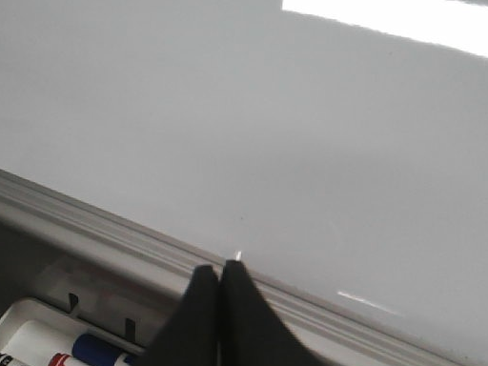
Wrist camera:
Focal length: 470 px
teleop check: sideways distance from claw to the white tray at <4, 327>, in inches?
left by 5.2
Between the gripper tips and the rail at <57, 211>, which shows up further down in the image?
the gripper tips
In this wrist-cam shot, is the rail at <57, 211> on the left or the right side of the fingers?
left
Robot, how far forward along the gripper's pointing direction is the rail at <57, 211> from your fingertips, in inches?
3.1
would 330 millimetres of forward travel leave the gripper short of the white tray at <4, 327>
no
